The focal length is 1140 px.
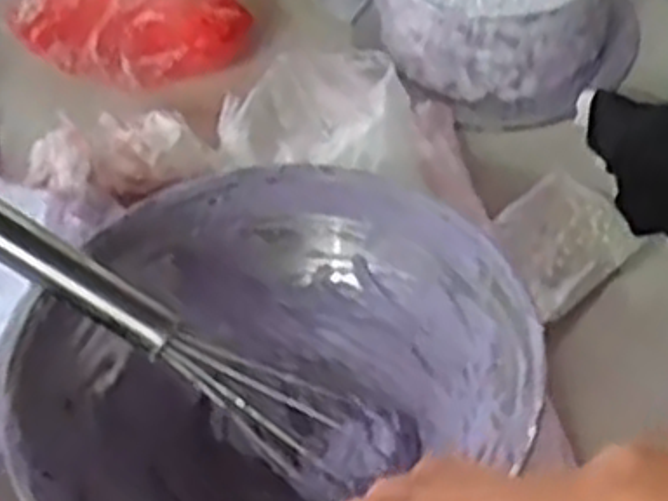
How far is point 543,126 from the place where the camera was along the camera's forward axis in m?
0.73

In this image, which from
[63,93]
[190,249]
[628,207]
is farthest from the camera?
[63,93]

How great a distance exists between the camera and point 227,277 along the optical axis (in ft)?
2.04

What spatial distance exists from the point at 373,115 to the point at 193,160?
123mm

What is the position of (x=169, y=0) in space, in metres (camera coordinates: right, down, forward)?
(-0.106, -0.161, 0.726)

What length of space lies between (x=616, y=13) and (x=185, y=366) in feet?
1.29

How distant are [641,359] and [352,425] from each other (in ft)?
0.58

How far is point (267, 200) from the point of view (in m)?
0.60

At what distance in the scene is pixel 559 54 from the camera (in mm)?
711

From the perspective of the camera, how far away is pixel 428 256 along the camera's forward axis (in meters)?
0.58

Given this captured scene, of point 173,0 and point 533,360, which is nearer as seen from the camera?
point 533,360

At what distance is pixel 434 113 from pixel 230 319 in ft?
0.67

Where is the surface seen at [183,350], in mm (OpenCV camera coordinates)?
(-72, 48, 551)

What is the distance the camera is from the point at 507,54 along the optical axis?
2.302 ft

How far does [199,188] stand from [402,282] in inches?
4.61

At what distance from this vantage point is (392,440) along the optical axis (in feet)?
1.79

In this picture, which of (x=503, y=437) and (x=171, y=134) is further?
(x=171, y=134)

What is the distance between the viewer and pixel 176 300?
0.60m

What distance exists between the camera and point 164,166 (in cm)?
69.5

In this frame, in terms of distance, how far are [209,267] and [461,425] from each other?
0.16m

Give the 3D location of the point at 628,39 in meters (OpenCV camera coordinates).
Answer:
(0.202, -0.145, 0.769)

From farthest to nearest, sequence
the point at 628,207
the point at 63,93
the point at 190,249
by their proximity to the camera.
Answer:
1. the point at 63,93
2. the point at 628,207
3. the point at 190,249
